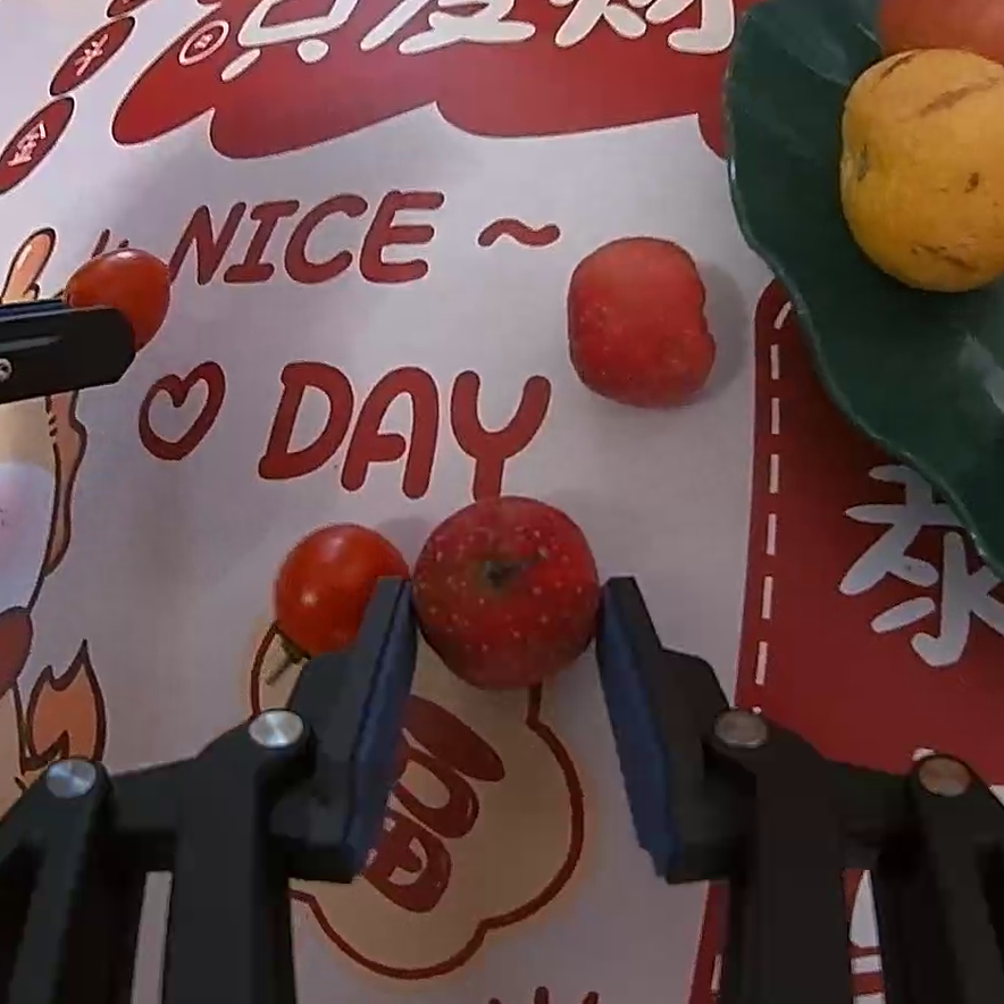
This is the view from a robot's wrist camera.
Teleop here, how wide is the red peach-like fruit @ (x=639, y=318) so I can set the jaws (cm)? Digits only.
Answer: 2.7
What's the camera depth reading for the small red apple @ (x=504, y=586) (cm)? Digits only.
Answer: 11.0
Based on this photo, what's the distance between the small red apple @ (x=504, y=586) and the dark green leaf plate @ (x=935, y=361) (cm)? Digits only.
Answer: 10.0
